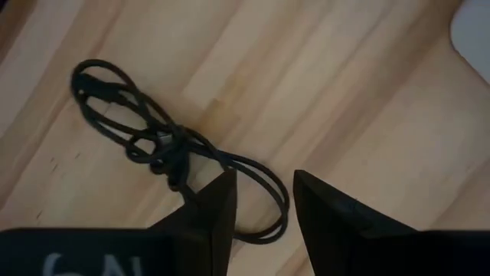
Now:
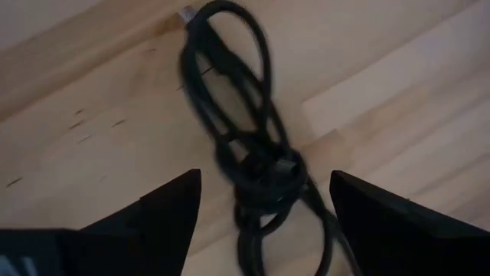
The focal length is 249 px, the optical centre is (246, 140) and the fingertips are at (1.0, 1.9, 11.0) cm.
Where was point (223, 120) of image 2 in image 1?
[126, 132]
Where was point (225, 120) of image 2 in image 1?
[127, 131]
